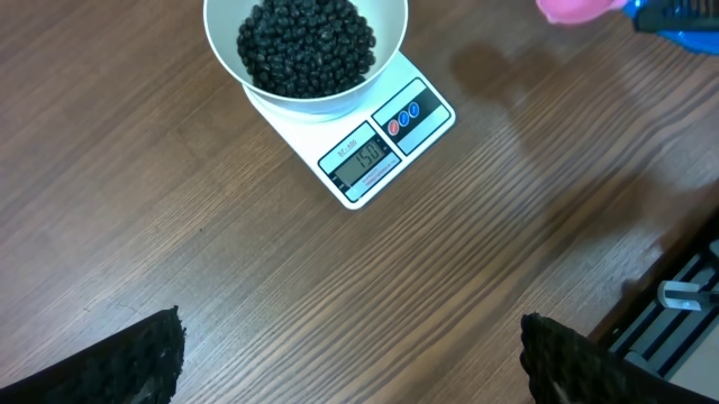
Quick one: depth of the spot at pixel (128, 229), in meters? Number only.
0.363
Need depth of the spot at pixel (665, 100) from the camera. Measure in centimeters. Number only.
41.0
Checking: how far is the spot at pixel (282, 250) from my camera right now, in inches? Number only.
14.4
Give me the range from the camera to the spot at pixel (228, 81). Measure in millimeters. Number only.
392
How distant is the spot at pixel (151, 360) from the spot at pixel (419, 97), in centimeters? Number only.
34.6
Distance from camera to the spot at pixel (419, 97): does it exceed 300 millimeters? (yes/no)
yes
